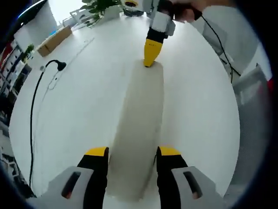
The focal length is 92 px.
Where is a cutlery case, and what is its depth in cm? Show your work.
Pixel: (139, 131)
Edge pixels: (116, 126), (158, 135)
Span in pixels = √((158 - 116)² + (135 - 126)²) = 43 px
Real span ≈ 5.2 cm
Depth = focal length · real span / span in pixels = 92 · 5.2 / 43 = 11.1 cm
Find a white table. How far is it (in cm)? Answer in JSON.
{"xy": [78, 112], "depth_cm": 15.8}
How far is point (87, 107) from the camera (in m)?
0.163
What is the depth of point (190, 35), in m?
0.322
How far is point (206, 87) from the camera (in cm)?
17.8
